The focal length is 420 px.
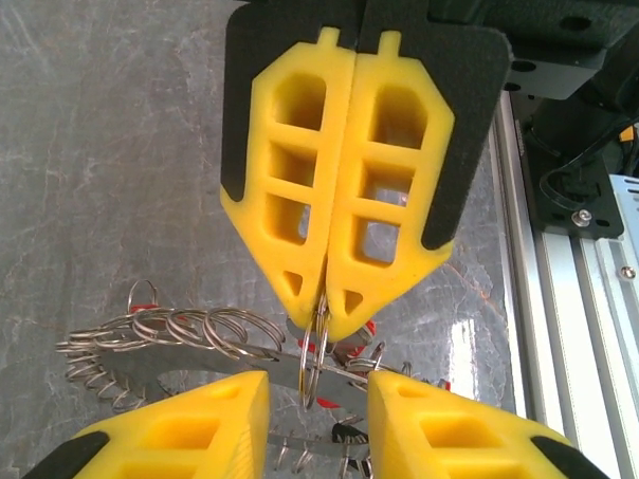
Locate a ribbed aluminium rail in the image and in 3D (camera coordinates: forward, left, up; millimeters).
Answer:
(570,298), at (303, -182, -43)

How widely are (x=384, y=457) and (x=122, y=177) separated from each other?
12.54 inches

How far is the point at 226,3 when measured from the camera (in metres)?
0.464

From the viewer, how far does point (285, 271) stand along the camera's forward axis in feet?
0.308

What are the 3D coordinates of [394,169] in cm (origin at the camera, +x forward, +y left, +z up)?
(8.1, -1.4, 1.4)

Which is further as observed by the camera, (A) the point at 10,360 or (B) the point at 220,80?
(B) the point at 220,80

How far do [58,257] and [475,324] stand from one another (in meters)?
0.296

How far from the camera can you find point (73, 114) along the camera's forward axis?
1.184 ft

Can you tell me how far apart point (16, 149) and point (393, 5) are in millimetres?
377

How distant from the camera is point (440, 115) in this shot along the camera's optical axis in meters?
0.073

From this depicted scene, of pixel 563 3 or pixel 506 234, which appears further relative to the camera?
pixel 506 234

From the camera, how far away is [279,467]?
0.234 meters

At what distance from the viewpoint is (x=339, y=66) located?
0.245 feet

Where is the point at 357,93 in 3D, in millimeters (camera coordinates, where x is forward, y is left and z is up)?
(76, -7, 27)

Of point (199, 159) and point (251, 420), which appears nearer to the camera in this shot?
point (251, 420)

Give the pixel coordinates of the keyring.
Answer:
[224,333]

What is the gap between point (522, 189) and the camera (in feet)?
1.150

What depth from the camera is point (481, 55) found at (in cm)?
6.8

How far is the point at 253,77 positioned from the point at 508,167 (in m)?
0.333
